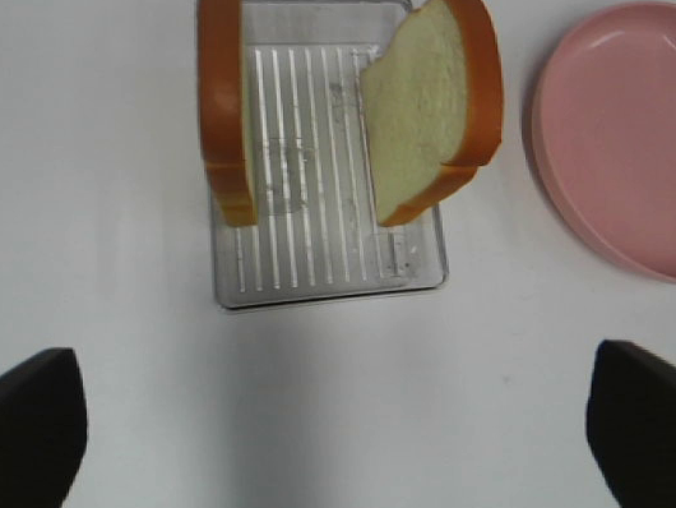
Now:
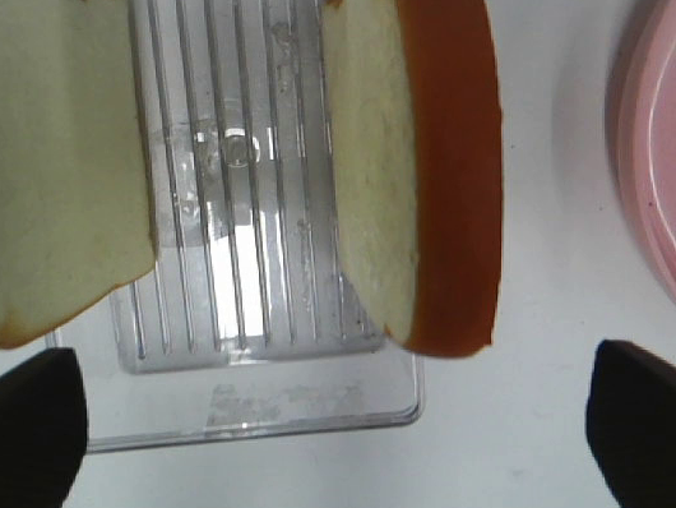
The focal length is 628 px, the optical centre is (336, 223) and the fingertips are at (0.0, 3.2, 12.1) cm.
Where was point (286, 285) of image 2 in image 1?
[341, 240]
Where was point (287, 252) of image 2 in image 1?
[341, 217]
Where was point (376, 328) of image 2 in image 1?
[402, 271]
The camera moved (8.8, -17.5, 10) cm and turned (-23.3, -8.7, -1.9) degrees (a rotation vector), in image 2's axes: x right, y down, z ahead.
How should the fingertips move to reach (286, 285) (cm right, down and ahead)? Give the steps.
Match in image 1: (341, 240)
Lens distortion: small
Corrected for the turn = (341, 240) rotated by (23.3, 8.7, 1.9) degrees = (447, -28)
Disparity in y = -28 - 285 = -313 px
Pixels from centre = -28 - 223 = -251 px
Depth = (focal length * move down - pixels from centre * move ahead) / disparity = (628 * (-17.5) - (-251) * 10) / (-313) = (-10990 - (-2510)) / (-313) = -8480 / (-313) = 27.1 cm
Right of the camera = (x - centre x) * depth / focal length = (286 - 336) * 27.1 / 628 = -2.2 cm
Down from the camera = (y - centre y) * depth / focal length = (285 - 223) * 27.1 / 628 = 2.7 cm
From the fingertips = (right, down, depth) - fingertips = (-2.2, 2.7, 27.1) - (0.0, 3.2, 12.1) = (-2.2, -0.5, 15.0) cm
Between the fingers? no
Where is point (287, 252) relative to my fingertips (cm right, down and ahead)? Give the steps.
Match in image 1: (341, 217)
Lens distortion: small
Corrected for the turn = (341, 217) rotated by (23.3, 8.7, 1.9) degrees = (448, -55)
Disparity in y = -55 - 252 = -307 px
Pixels from centre = -55 - 223 = -278 px
Depth = (focal length * move down - pixels from centre * move ahead) / disparity = (628 * (-17.5) - (-278) * 10) / (-307) = (-10990 - (-2780)) / (-307) = -8210 / (-307) = 26.7 cm
Right of the camera = (x - centre x) * depth / focal length = (287 - 336) * 26.7 / 628 = -2.1 cm
Down from the camera = (y - centre y) * depth / focal length = (252 - 223) * 26.7 / 628 = 1.2 cm
From the fingertips = (right, down, depth) - fingertips = (-2.1, 1.2, 26.7) - (0.0, 3.2, 12.1) = (-2.1, -2.0, 14.6) cm
Between the fingers? no
